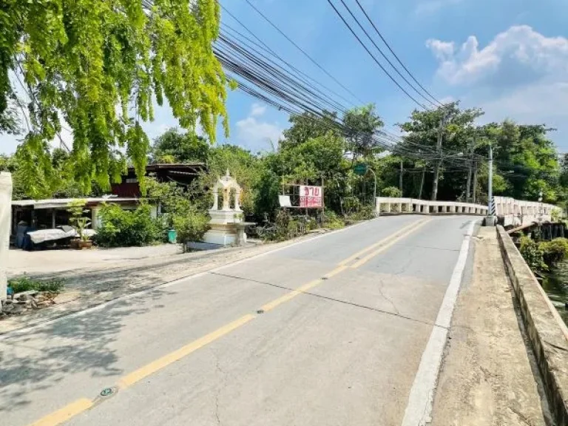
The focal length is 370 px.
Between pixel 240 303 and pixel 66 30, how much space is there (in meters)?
4.22

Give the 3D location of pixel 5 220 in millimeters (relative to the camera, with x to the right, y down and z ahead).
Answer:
(-4240, 118, 5703)

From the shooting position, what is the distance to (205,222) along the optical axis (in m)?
17.5

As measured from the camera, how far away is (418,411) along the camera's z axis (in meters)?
3.19

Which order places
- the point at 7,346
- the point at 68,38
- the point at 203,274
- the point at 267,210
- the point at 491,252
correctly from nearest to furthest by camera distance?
1. the point at 68,38
2. the point at 7,346
3. the point at 203,274
4. the point at 491,252
5. the point at 267,210

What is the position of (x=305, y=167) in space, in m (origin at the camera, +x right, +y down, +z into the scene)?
(1.39, -2.89, 23.80)

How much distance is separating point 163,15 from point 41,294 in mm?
4911

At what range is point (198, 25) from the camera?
4.17 meters

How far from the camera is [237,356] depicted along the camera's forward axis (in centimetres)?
409

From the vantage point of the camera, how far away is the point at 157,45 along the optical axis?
4.54 meters

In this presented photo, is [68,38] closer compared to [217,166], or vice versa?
[68,38]

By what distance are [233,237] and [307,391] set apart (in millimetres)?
13999

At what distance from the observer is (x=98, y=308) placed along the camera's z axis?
5.71 metres

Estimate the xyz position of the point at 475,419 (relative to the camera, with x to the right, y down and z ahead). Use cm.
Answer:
(159, 172, 311)

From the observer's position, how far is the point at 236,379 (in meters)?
3.60

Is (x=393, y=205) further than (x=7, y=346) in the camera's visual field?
Yes

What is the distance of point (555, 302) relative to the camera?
14.0 meters

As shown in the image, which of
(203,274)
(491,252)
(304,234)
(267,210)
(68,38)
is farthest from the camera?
(267,210)

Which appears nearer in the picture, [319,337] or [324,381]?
[324,381]

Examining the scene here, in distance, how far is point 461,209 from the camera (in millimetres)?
37094

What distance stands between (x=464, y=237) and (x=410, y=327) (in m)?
11.2

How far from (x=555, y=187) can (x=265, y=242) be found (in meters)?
52.6

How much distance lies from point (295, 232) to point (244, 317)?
11.8 meters
